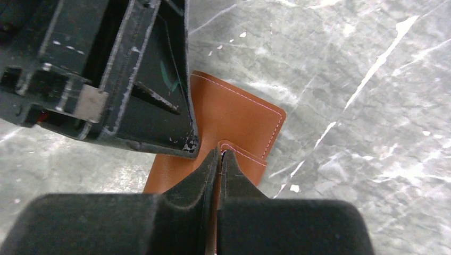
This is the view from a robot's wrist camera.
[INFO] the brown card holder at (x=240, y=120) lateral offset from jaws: 1.2 cm right
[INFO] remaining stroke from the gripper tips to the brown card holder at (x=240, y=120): 1.1 cm
